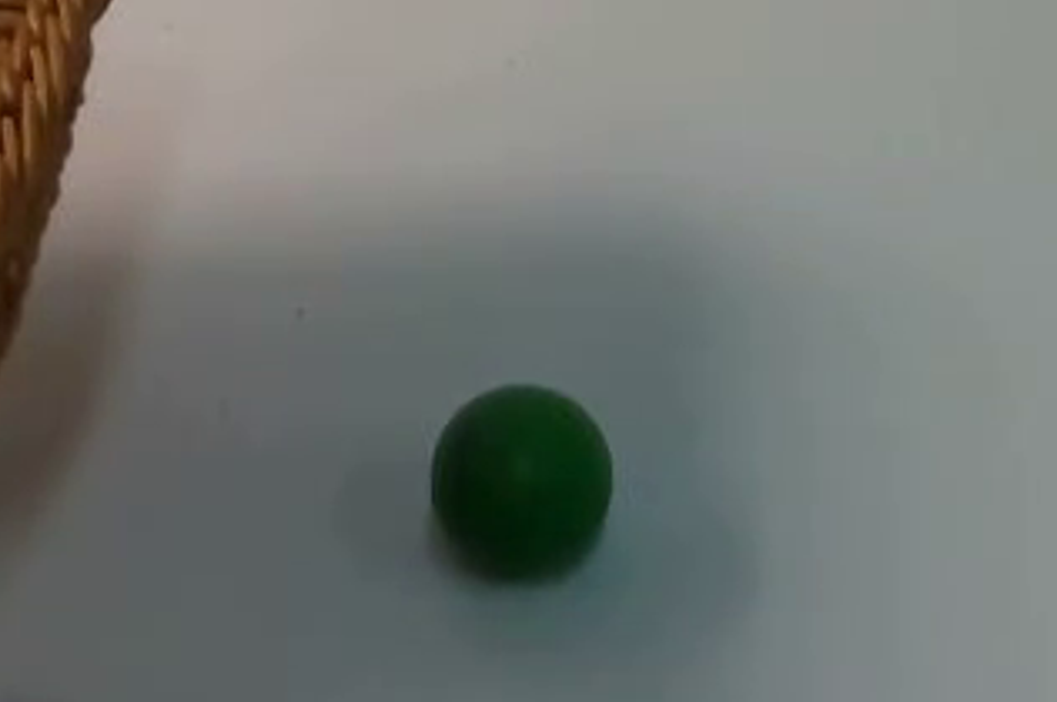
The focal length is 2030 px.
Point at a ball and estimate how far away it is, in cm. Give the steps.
Pixel: (520, 483)
Edges: (521, 386), (521, 583)
Size in the image = 583 − 386 = 197 px
Physical size ≈ 4.7 cm
Distance from the camera = focal length × physical size / size in the image = 2030 × 4.7 / 197 = 48.4 cm
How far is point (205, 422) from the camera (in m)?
0.533
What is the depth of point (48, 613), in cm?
49.2
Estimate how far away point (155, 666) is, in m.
0.481
